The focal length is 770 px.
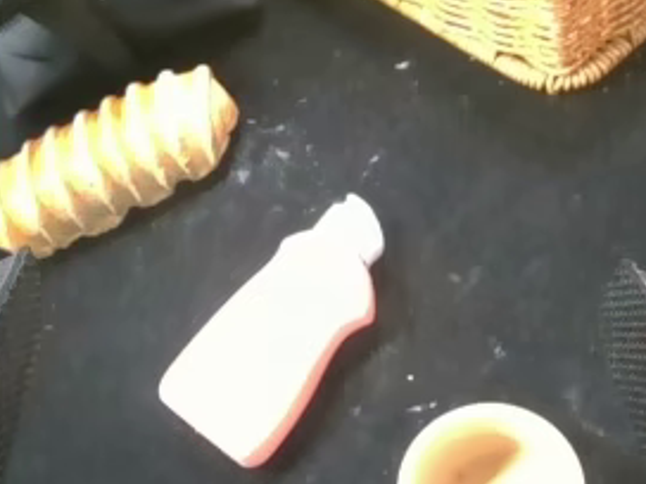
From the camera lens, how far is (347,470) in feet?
0.95

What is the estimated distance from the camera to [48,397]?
352 mm

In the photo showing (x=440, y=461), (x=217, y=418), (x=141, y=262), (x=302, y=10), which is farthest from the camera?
(x=302, y=10)

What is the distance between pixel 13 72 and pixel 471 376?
0.33 m

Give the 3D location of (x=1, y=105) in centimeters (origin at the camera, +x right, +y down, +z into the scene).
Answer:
(-20.4, -8.6, 48.3)

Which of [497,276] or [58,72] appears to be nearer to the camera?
[497,276]

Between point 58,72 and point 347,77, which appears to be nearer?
point 347,77

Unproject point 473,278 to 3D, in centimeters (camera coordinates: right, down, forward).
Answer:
(6.0, 1.5, 31.8)

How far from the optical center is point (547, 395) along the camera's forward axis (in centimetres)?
28.3

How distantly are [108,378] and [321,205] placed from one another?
0.13 m

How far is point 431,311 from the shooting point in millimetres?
316

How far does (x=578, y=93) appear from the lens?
35.1cm

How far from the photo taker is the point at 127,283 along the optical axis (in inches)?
14.75

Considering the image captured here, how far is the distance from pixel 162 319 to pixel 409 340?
11.9cm

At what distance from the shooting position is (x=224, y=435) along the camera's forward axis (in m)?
0.28

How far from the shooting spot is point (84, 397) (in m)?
0.35

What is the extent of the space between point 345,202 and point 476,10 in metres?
0.10
